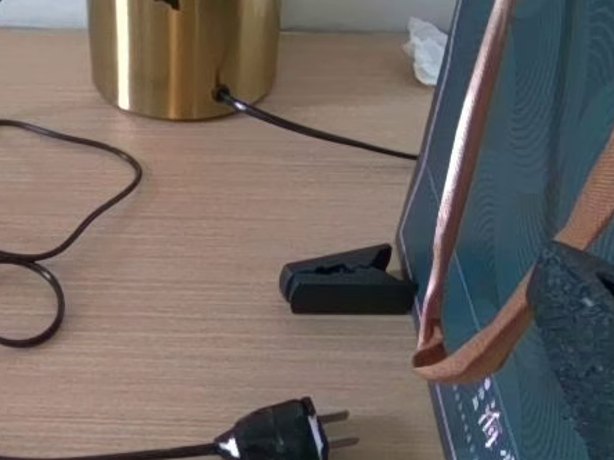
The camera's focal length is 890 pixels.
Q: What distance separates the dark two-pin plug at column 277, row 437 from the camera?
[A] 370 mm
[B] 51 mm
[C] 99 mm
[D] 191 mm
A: A
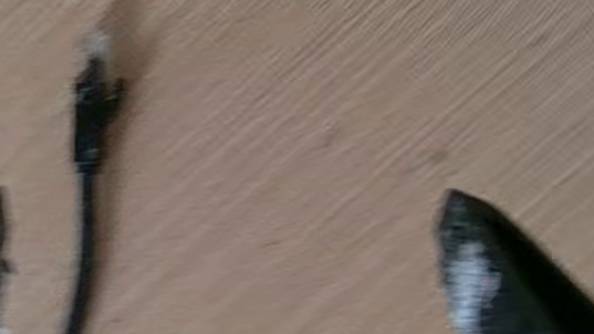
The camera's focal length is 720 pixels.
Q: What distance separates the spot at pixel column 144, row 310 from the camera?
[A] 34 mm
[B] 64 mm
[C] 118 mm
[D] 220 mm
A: D
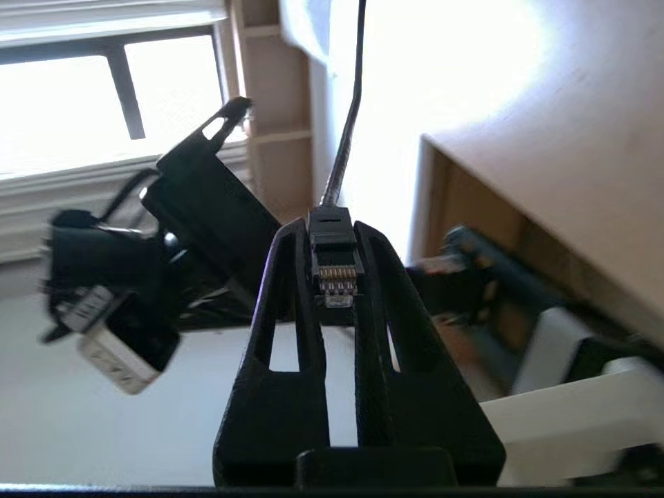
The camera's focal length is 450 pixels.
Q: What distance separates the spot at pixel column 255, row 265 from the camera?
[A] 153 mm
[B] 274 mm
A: B
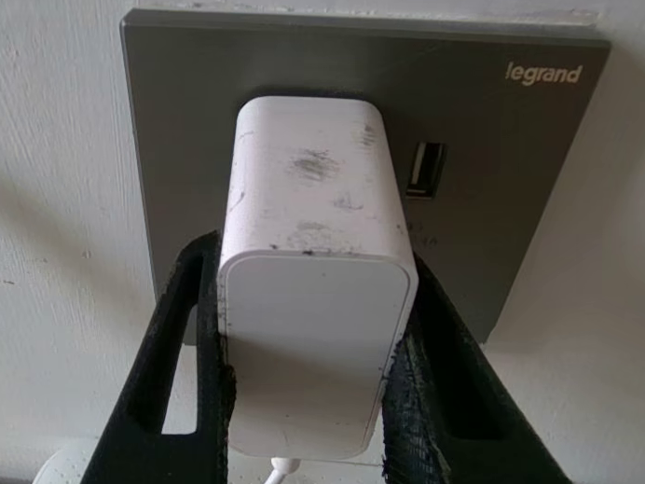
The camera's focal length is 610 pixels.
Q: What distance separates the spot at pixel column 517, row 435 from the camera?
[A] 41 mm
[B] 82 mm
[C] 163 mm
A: B
